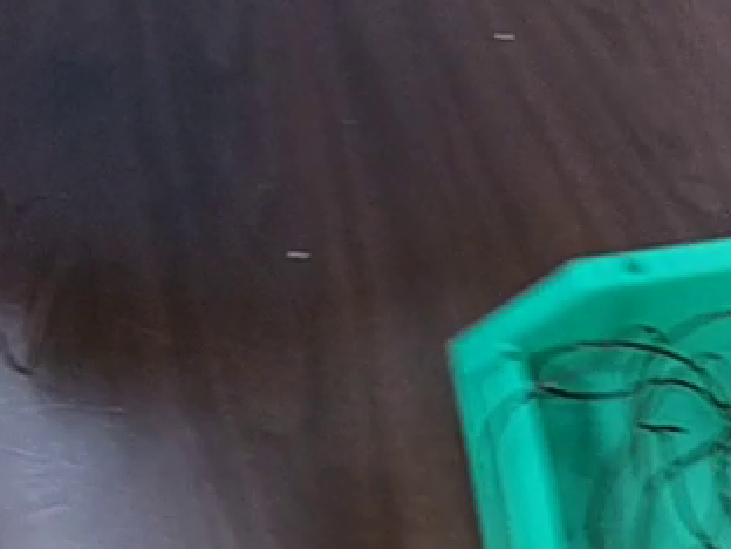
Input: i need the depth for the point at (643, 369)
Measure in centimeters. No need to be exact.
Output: ~28 centimeters
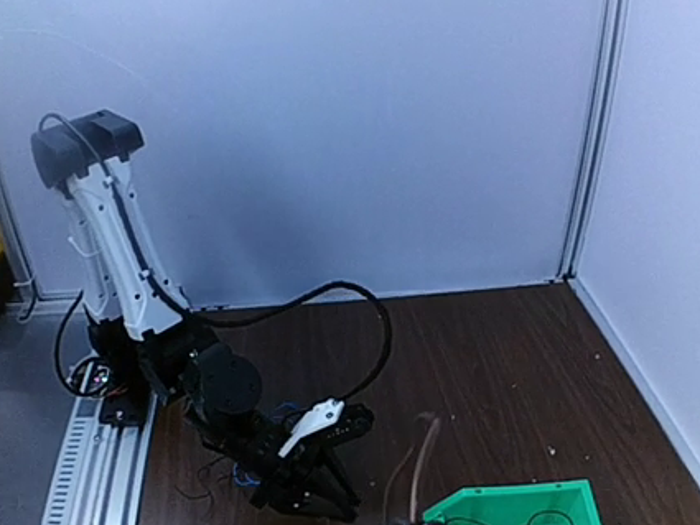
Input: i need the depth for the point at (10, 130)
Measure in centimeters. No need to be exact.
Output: ~77 centimeters
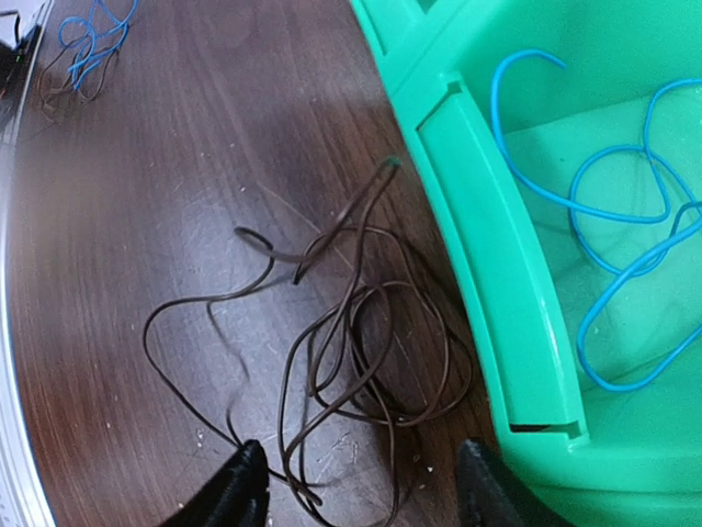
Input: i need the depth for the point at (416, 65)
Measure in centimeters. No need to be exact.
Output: ~10 centimeters
